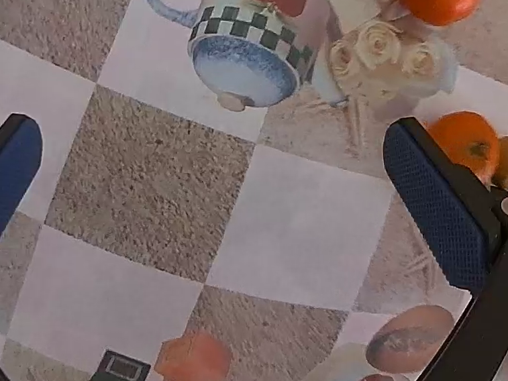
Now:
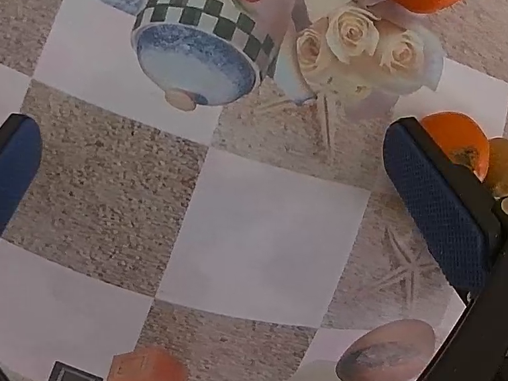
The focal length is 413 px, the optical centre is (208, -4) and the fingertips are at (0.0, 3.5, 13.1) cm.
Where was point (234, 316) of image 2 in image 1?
[275, 299]
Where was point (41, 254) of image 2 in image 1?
[100, 245]
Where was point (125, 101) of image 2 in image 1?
[182, 104]
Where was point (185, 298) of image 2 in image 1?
[232, 283]
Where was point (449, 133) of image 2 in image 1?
[464, 131]
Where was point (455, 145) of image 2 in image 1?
[469, 138]
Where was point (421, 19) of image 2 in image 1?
[437, 31]
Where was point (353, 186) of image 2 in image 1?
[380, 178]
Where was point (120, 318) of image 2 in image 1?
[171, 304]
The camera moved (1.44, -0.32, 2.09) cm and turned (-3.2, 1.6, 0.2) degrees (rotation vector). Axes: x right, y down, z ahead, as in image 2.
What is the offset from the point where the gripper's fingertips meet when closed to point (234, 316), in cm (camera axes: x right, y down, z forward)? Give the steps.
Same point in image 1: (275, 299)
Lens distortion: too large to triangulate
Depth: about 12.0 cm
Right of the camera: about 1.0 cm
Down from the camera: about 11.9 cm
From the fingertips = (right, down, depth) - fingertips = (1.0, 11.9, 12.0) - (0.0, 3.5, 13.1) = (1.0, 8.4, -1.1) cm
Between the fingers? no
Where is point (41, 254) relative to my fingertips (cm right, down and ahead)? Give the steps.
Same point in image 1: (100, 245)
Lens distortion: too large to triangulate
Depth: about 11.8 cm
Right of the camera: about -6.0 cm
Down from the camera: about 9.2 cm
From the fingertips = (right, down, depth) - fingertips = (-6.0, 9.2, 11.8) - (0.0, 3.5, 13.1) = (-6.0, 5.7, -1.3) cm
Between the fingers? no
